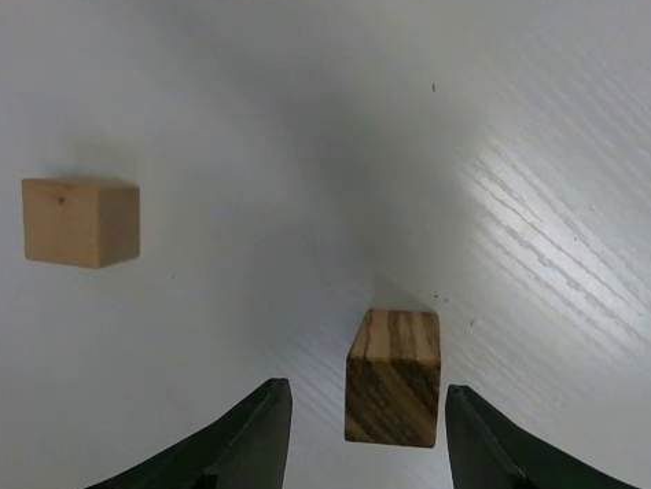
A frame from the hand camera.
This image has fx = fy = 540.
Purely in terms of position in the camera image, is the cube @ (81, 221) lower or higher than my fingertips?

higher

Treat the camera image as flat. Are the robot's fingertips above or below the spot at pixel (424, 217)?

below

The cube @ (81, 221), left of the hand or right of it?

left

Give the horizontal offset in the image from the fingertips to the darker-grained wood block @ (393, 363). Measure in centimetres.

0.9 to the right

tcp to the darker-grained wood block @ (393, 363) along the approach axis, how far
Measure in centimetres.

1.6

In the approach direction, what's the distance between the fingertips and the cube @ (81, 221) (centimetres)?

7.2

